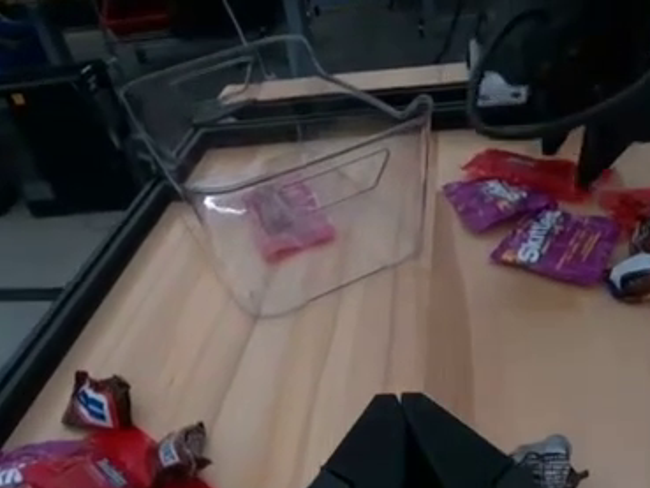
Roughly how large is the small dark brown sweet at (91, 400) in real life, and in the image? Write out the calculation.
True size ≈ 3.5 cm
Opposite edges: (71, 400), (129, 400)
Size in the image = 129 − 71 = 58 px
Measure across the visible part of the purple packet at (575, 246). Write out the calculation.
True size ≈ 6.7 cm
Opposite edges: (515, 229), (610, 257)
Size in the image = √((610 − 515)² + (257 − 229)²) = 99 px
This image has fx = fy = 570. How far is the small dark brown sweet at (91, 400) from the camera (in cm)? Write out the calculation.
Distance = focal length × true size / size in the image = 570 × 3.5 / 58 = 34.4 cm
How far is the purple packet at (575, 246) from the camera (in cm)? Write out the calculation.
Distance = focal length × true size / size in the image = 570 × 6.7 / 99 = 38.6 cm
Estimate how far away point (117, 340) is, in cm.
39.7
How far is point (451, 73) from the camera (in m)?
0.662
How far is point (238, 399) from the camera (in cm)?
34.0
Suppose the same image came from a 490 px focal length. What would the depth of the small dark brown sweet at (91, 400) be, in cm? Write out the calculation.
Distance = focal length × true size / size in the image = 490 × 3.5 / 58 = 29.6 cm
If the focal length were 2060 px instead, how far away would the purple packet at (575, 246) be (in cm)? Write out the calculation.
Distance = focal length × true size / size in the image = 2060 × 6.7 / 99 = 139.4 cm
